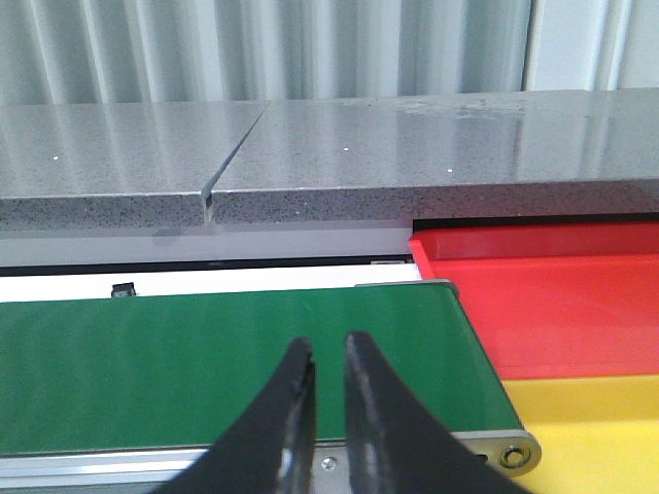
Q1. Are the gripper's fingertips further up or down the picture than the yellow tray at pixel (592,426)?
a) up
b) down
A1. a

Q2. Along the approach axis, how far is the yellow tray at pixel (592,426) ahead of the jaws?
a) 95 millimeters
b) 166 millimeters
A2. b

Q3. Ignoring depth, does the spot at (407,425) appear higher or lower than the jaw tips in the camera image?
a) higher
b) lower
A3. b

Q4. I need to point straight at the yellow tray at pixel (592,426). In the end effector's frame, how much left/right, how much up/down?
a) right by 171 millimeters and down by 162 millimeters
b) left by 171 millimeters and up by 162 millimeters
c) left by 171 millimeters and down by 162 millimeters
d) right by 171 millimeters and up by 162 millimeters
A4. a

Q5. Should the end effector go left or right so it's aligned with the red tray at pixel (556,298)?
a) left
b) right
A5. b

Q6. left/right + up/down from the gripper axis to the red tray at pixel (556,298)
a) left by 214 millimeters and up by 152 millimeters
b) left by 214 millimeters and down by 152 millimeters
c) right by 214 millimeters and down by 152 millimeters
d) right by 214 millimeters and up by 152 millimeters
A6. c

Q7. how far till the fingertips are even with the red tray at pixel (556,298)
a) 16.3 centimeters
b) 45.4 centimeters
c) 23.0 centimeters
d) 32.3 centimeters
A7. d

